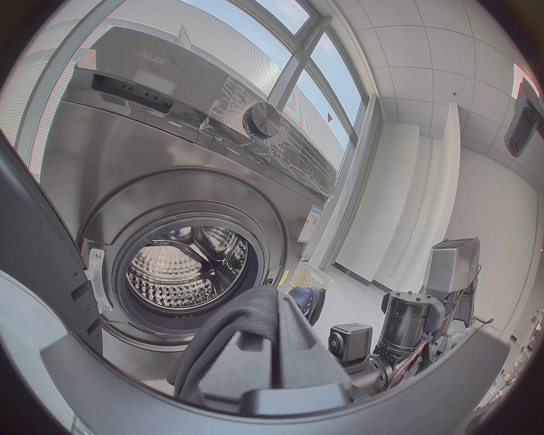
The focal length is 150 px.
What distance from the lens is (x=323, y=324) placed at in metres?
0.880

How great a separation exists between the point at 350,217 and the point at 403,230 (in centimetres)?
92.8

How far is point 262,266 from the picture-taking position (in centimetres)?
34.7

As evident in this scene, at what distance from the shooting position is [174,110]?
0.438 feet

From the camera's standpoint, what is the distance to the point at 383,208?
1.953 metres

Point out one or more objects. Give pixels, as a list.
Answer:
- garment [238,317]

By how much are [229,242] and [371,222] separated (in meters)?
2.265

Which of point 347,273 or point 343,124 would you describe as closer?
point 343,124

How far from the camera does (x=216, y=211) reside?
0.234 meters

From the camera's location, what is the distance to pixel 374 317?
111.8 centimetres

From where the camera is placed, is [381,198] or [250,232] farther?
[381,198]

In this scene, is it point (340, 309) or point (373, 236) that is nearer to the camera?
point (340, 309)

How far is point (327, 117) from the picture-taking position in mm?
1405

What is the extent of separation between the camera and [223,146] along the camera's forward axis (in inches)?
7.55

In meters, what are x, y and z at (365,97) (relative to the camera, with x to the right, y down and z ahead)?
(1.486, -1.914, 1.679)

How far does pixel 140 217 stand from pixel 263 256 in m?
0.252

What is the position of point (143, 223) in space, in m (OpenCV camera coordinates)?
(-0.180, 0.009, 0.165)

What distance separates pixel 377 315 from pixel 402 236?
4.434 feet
